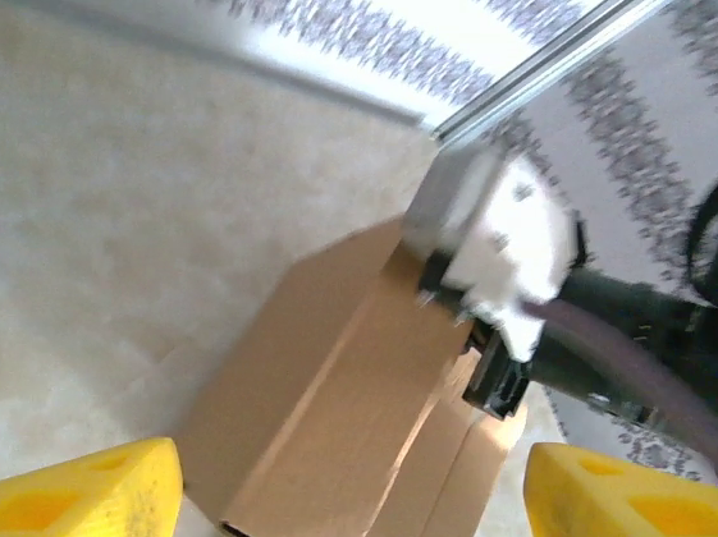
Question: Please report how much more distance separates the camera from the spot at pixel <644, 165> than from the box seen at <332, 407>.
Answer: Just about 0.462 metres.

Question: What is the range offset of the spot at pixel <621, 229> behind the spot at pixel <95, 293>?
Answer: Depth difference is 0.364 metres.

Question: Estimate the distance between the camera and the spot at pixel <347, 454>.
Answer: Around 0.181 metres.

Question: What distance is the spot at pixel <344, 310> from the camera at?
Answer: It's roughly 0.212 metres from the lens.

